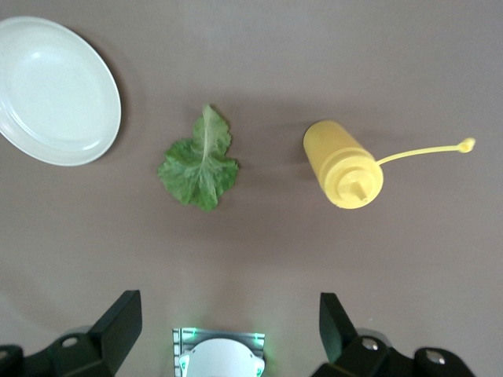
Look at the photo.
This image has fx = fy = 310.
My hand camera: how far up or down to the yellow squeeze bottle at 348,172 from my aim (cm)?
Up 6.0 cm

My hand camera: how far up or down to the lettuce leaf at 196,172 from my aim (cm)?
Up 5.0 cm

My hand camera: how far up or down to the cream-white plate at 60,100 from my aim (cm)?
Up 15.8 cm

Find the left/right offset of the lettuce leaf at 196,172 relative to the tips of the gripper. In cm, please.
Left 7.4 cm

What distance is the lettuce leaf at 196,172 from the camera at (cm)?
47.3 cm

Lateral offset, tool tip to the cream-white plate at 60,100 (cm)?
Left 27.1 cm

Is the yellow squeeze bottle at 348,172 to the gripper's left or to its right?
Right

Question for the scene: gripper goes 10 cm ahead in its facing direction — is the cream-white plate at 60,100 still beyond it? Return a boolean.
True

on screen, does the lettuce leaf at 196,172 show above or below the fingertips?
Above

